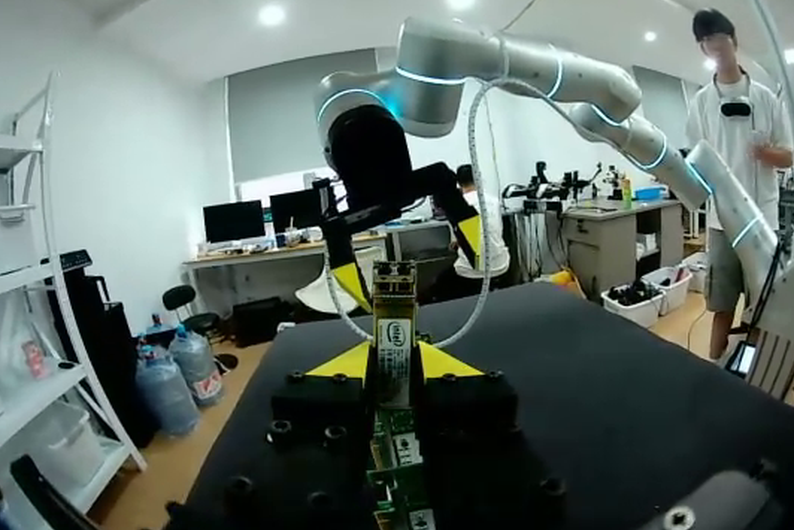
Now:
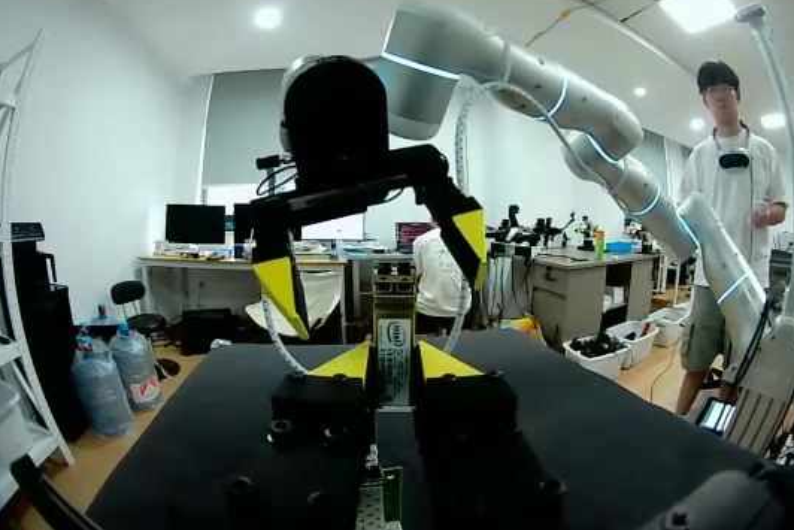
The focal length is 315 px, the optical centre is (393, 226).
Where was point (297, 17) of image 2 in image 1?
[301, 10]
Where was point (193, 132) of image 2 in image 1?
[216, 133]
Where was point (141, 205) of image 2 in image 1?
[177, 213]
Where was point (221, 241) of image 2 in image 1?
[262, 233]
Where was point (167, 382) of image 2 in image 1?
[228, 376]
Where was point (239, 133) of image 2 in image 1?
[262, 126]
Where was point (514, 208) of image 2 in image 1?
[541, 164]
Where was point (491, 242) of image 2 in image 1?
[523, 201]
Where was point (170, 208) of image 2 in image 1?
[207, 210]
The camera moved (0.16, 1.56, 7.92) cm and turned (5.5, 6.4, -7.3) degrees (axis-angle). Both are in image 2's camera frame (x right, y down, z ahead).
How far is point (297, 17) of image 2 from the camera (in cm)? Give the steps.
Same point in image 1: (301, 10)
Lens distortion: too large to triangulate
Depth ~ 190.9 cm
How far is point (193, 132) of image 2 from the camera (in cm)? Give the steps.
Same point in image 1: (216, 133)
Lens distortion: too large to triangulate
Depth ~ 270.2 cm
